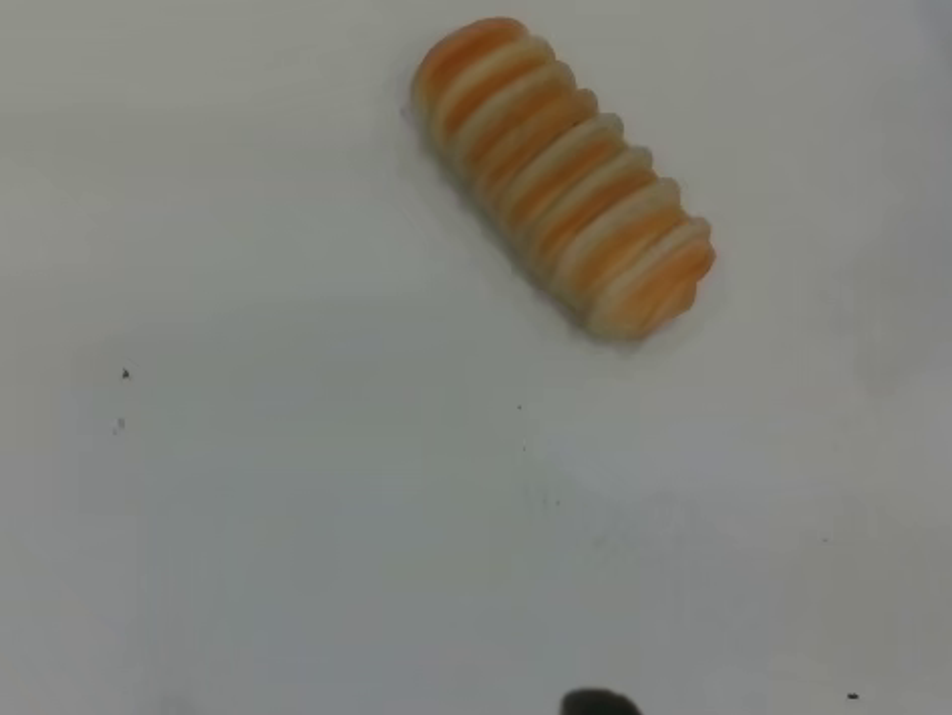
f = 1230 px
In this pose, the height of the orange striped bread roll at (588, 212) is 4 cm.
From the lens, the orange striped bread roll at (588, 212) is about 47 cm away.
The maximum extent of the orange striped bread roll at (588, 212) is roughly 14 cm.
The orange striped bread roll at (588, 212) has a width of 6 cm.
